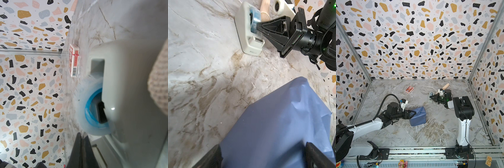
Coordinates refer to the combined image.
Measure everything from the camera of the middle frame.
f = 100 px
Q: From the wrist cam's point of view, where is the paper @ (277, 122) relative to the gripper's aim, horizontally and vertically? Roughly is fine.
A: right: 1 cm; up: 3 cm
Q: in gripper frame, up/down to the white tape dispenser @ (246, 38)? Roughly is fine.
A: up: 9 cm
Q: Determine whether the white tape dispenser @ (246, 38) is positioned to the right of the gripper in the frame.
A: no
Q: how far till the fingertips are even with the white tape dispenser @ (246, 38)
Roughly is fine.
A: 22 cm
